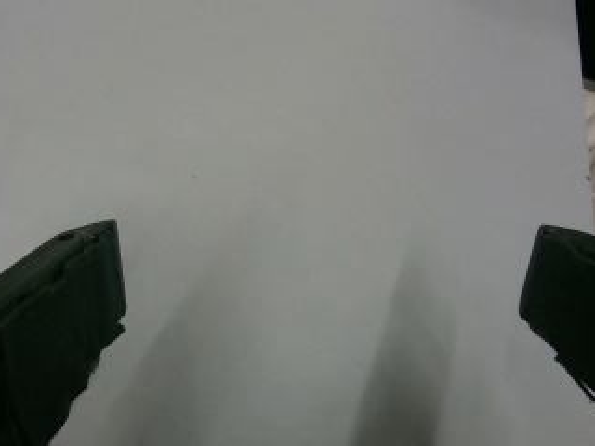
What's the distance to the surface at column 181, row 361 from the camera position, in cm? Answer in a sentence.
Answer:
Along the camera's viewing axis, the surface at column 181, row 361 is 10.5 centimeters out.
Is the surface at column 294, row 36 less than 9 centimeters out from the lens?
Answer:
No.
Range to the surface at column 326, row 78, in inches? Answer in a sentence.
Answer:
The camera sees the surface at column 326, row 78 at a depth of 7.4 inches.
